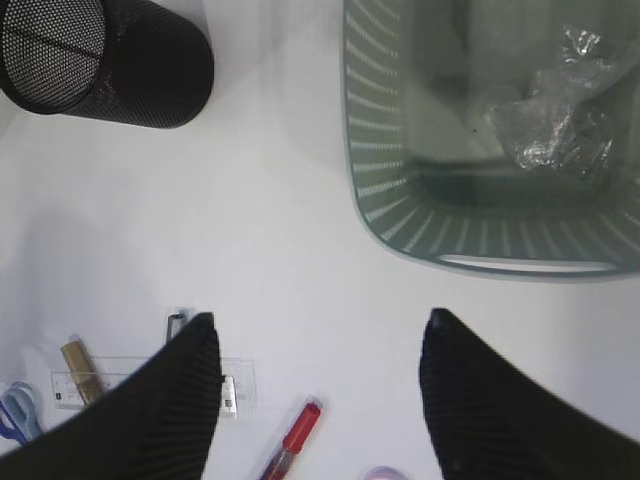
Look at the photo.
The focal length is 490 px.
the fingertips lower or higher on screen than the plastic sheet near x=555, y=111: Lower.
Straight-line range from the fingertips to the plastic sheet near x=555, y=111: 7 in.
